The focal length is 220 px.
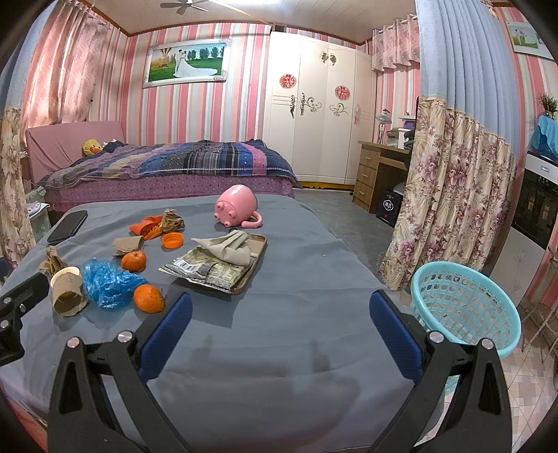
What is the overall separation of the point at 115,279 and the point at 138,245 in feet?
0.351

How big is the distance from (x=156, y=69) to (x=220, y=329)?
12.007 ft

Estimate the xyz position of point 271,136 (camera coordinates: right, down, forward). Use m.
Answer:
(-0.098, -1.133, 2.481)

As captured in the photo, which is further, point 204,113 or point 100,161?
point 204,113

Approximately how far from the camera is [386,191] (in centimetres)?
192.1

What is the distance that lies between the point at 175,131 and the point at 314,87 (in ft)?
6.828

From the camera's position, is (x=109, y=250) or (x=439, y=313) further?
(x=439, y=313)

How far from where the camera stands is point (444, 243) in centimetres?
83.4

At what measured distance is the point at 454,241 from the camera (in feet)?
2.760

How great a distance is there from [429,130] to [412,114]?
1.821m

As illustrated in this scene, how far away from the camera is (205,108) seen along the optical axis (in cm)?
267.1

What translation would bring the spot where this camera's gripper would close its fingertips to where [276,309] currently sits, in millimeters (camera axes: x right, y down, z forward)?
(-5, 59, 113)

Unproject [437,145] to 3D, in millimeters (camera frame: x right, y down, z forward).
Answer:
(622, -328, 630)

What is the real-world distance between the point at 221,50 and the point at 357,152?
2.561 m

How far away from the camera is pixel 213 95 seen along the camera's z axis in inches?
102.52

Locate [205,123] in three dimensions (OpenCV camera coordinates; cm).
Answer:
(-109.0, -155.8, 276.7)

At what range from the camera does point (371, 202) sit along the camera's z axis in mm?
2106

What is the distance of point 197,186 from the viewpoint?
1239 mm

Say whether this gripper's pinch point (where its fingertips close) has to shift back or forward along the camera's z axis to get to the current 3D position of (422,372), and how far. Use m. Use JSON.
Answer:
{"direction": "back", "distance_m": 0.078}

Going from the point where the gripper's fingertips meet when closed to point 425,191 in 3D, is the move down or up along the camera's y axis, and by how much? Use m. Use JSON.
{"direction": "up", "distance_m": 0.189}

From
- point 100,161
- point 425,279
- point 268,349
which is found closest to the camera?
point 268,349

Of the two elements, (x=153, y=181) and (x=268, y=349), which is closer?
(x=268, y=349)

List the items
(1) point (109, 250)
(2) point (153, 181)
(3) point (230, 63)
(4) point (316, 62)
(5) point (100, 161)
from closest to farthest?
(1) point (109, 250) < (2) point (153, 181) < (5) point (100, 161) < (4) point (316, 62) < (3) point (230, 63)

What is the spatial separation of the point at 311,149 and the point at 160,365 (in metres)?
2.838

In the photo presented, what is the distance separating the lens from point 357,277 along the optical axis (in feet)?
1.018

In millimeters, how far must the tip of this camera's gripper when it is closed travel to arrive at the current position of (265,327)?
114

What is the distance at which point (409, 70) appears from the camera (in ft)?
5.664
